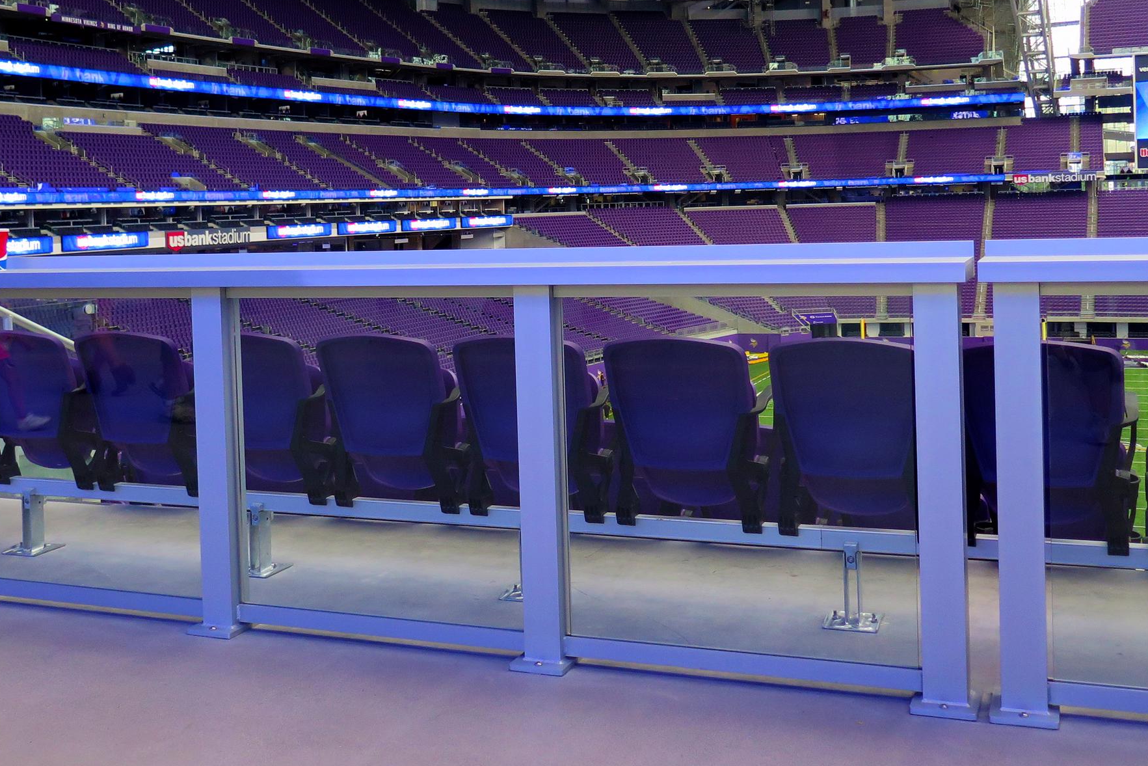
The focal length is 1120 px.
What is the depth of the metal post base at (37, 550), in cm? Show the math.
Edge pixels: (1, 553), (64, 544)
True span ≈ 23.1 cm
Apparent span = √((64 - 1)² + (553 - 544)²) = 64 px
Distance from the camera = focal length × true span / apparent span = 1120 × 23.1 / 64 = 404.2 cm
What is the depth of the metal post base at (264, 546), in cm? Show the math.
Edge pixels: (263, 504), (264, 579)
True span ≈ 24.6 cm
Apparent span = √((264 - 263)² + (579 - 504)²) = 75 px
Distance from the camera = focal length × true span / apparent span = 1120 × 24.6 / 75 = 367.4 cm
